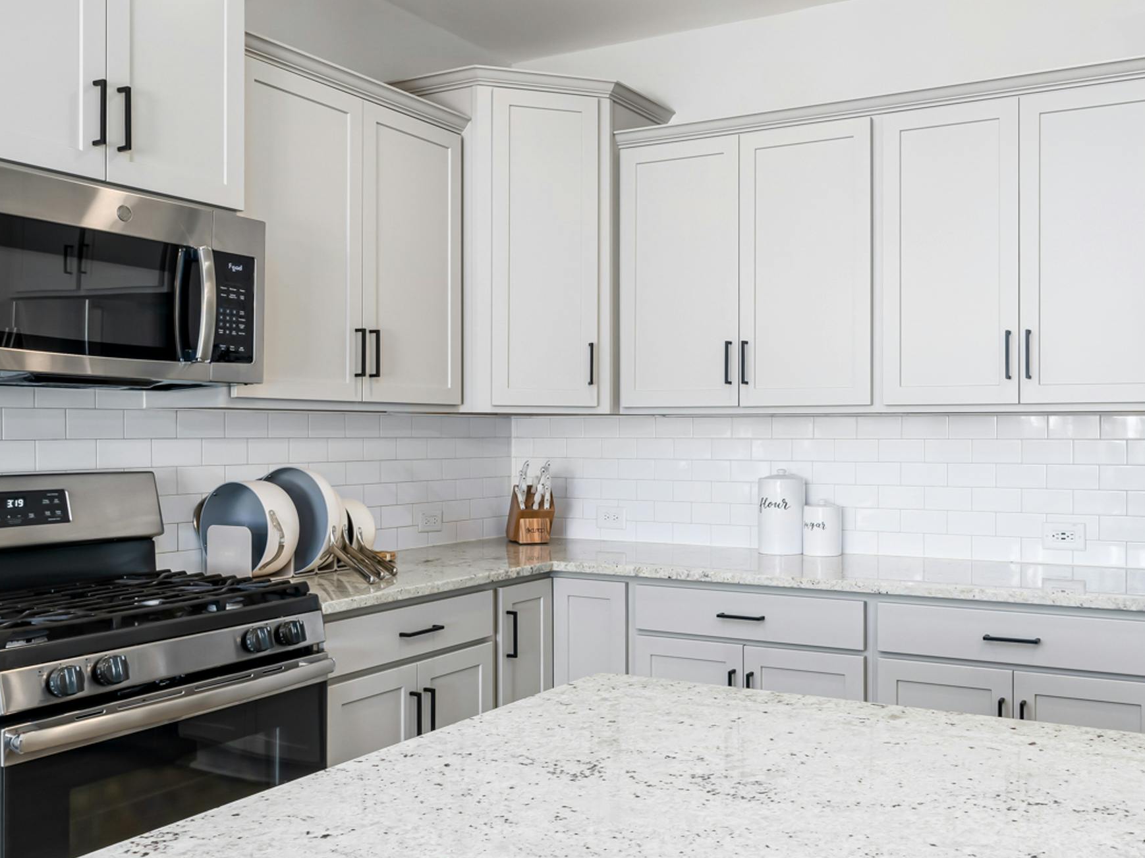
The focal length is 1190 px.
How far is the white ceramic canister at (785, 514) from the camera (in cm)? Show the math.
Edges: (782, 472), (782, 555)
Real size ≈ 26.8 cm
Size in the image = 555 − 472 = 83 px
Depth = focal length × real size / size in the image = 1190 × 26.8 / 83 = 384.2 cm
